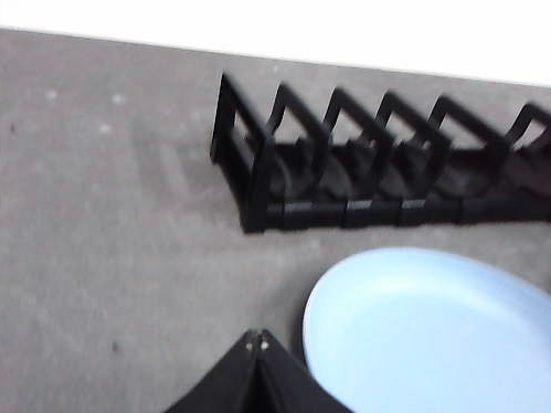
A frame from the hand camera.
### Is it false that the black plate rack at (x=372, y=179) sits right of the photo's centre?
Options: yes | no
no

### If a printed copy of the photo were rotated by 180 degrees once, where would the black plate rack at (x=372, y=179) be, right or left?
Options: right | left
left

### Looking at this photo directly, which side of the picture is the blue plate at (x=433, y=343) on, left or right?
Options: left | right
right

